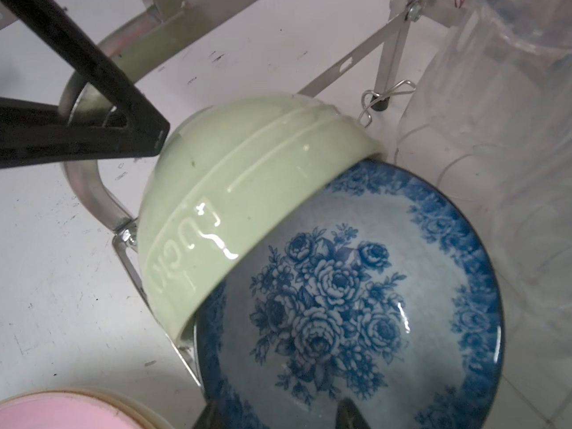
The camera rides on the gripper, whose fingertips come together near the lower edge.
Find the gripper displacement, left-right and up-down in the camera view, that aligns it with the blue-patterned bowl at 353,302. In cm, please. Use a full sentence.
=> The move is 3.6 cm to the right and 0.1 cm up.
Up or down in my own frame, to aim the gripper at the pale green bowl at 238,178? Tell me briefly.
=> Move the gripper up.
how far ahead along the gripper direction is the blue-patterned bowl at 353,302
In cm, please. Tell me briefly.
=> 5.1 cm.
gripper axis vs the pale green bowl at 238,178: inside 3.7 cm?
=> no
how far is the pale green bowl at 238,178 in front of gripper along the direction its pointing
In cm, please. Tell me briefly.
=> Approximately 2.8 cm.
